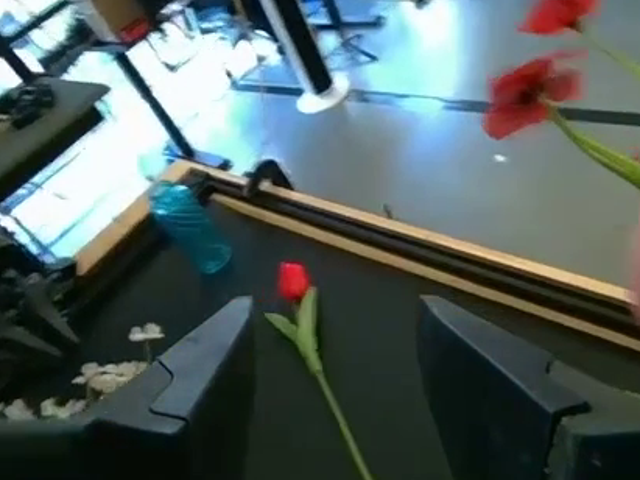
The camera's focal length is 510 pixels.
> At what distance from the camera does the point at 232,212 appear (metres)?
0.763 m
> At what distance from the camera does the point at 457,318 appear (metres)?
0.094 m
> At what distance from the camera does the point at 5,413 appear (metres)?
0.592 m
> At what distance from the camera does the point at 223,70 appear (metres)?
3.603 m
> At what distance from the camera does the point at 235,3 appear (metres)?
2.605 m
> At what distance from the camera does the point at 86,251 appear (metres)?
0.827 m
